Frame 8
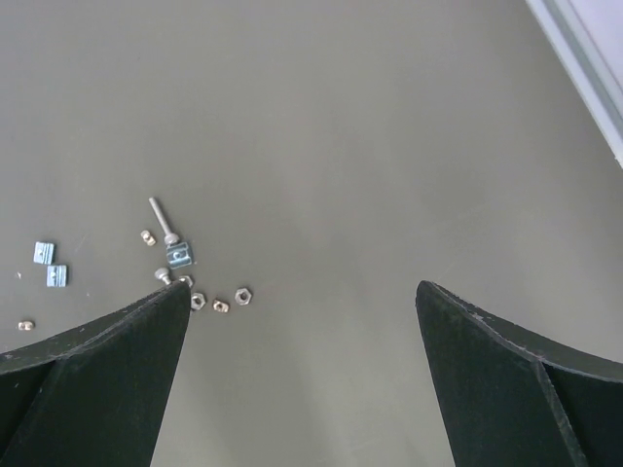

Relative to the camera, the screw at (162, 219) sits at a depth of 0.34 metres.
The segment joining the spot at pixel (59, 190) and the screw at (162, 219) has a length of 0.12 metres.
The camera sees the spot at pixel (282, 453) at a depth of 0.31 metres.
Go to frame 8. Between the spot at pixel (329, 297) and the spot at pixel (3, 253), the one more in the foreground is the spot at pixel (329, 297).
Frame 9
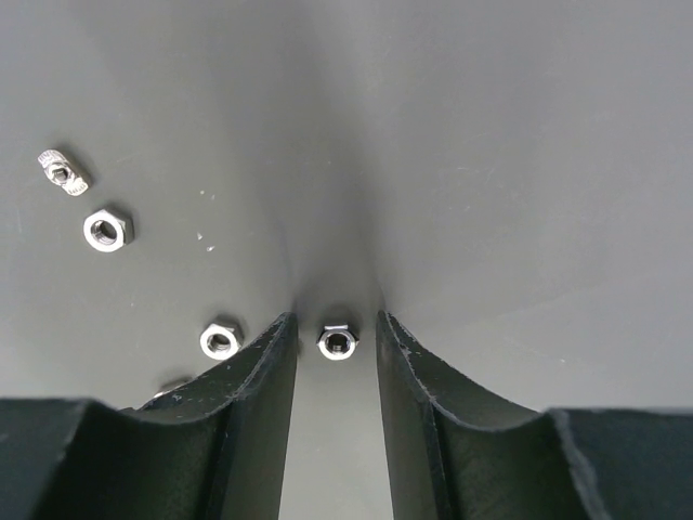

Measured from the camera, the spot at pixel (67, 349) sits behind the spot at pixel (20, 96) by 0.03 metres.
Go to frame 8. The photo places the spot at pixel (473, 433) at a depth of 0.10 metres.
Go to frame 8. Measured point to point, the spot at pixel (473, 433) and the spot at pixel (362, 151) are 0.25 metres apart.
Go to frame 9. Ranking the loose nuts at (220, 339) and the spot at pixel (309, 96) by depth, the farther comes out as the loose nuts at (220, 339).
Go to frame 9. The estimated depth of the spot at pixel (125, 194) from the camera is 0.14 metres.
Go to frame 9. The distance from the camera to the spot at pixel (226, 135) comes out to 0.13 metres.
